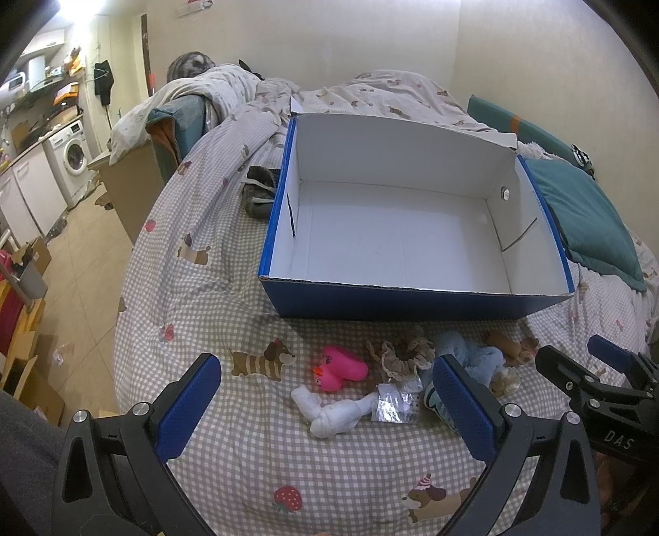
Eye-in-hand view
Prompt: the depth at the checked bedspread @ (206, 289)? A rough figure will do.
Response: 12 in

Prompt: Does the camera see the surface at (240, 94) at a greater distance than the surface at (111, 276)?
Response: no

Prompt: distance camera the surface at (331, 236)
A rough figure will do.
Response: 13 in

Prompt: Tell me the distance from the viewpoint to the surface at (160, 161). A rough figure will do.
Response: 17 in

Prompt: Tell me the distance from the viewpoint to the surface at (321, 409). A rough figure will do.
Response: 8 in

